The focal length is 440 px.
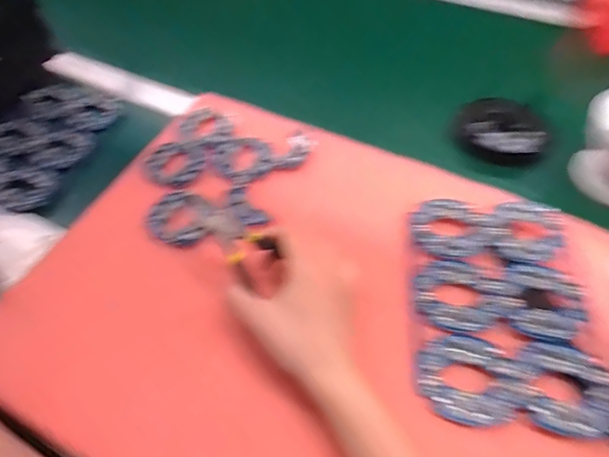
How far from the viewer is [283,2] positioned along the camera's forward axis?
3.953ft

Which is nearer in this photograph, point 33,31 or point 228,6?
point 33,31

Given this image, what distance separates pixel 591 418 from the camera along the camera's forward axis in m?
0.320

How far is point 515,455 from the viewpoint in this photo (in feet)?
1.016

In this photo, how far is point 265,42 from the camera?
1255 mm

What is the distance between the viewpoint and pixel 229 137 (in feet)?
1.609

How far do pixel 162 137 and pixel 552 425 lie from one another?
17.77 inches

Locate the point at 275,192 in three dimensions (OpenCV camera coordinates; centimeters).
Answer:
(-3.0, -3.7, 44.9)

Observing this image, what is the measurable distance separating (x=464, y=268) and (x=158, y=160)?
12.87 inches

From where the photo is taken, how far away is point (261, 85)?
1.398 m

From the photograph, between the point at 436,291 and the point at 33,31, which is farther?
the point at 33,31

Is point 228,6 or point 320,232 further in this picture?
point 228,6

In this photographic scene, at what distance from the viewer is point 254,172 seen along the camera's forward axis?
0.461m

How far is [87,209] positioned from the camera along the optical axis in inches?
17.22

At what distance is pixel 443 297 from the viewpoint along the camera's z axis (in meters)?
0.380

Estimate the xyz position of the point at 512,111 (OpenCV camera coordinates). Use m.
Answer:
(0.240, -0.136, 0.531)

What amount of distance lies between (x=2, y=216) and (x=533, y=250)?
512 mm

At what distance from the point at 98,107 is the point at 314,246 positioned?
1.163ft

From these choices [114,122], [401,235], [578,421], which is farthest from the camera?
[114,122]

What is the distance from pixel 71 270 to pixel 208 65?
0.942 metres

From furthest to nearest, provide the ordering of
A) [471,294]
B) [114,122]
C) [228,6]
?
[228,6], [114,122], [471,294]

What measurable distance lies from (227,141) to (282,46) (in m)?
0.884

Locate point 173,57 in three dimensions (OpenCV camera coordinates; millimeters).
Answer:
(-329, -426, 1063)
